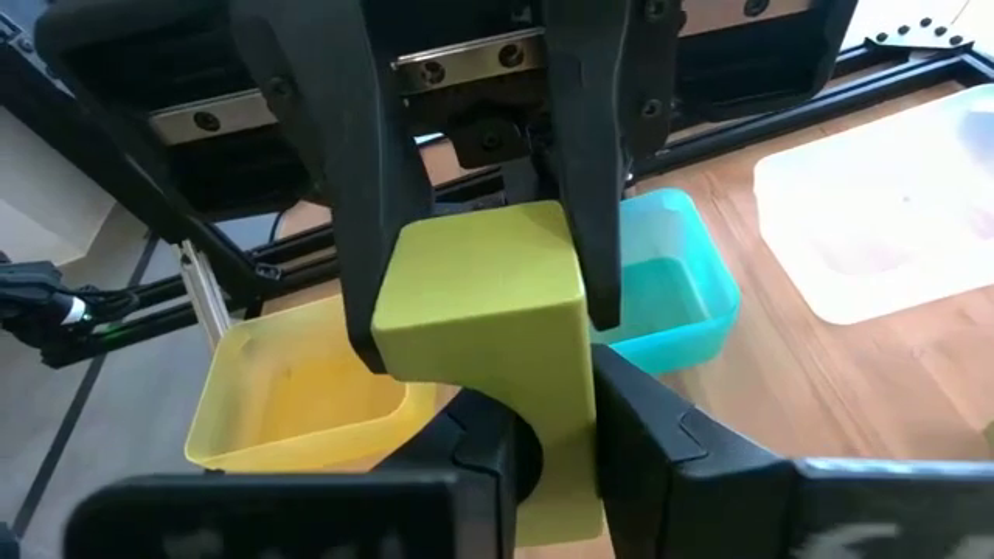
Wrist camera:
Prompt: Before grasping, the arm should get the yellow tray located at (x=298, y=412) into the image centre. Should the camera yaw left or right?
Response: Left

Prompt: Does dragging the yellow tray located at (x=298, y=412) rightward take it away from the middle of the image?
Response: No

